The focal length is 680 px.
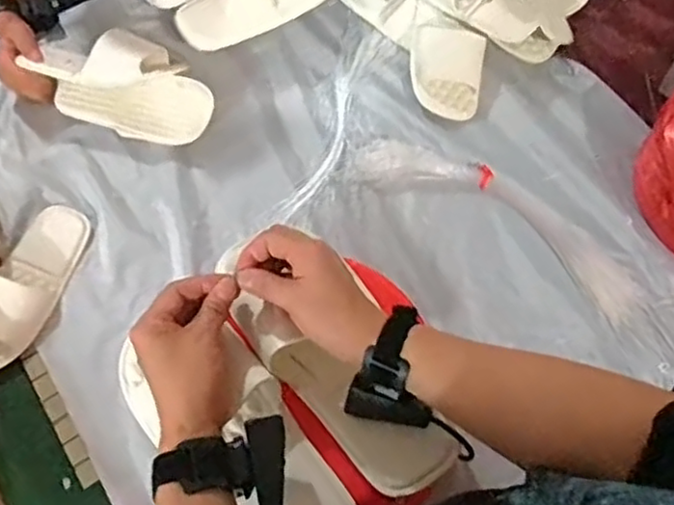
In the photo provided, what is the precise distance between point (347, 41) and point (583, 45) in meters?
0.37

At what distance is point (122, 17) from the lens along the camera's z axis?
1.12 metres

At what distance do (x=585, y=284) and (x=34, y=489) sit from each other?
71.9cm

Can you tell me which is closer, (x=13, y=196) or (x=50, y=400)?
(x=50, y=400)

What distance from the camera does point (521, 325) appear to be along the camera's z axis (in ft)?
2.85

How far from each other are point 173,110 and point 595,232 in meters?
0.61

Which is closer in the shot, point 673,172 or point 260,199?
point 673,172

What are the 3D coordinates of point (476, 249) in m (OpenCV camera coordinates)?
(0.192, -0.005, 0.926)

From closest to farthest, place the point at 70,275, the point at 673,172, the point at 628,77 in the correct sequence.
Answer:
1. the point at 673,172
2. the point at 70,275
3. the point at 628,77

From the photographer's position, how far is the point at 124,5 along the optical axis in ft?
3.71

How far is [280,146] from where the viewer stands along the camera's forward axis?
1.00 meters

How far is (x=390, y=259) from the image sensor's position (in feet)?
3.04

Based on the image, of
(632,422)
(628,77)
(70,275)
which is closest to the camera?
(632,422)

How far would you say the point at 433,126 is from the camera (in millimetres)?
1003

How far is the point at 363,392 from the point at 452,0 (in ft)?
2.29

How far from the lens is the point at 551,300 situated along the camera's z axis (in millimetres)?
876

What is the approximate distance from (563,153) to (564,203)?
0.286 feet

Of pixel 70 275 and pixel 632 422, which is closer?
pixel 632 422

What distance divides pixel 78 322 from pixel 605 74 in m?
0.84

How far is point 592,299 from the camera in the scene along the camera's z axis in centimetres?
86.0

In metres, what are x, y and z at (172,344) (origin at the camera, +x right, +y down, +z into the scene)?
(-0.123, 0.069, 0.520)

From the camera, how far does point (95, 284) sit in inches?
35.89

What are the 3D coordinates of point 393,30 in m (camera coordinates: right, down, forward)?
(0.091, -0.353, 1.081)
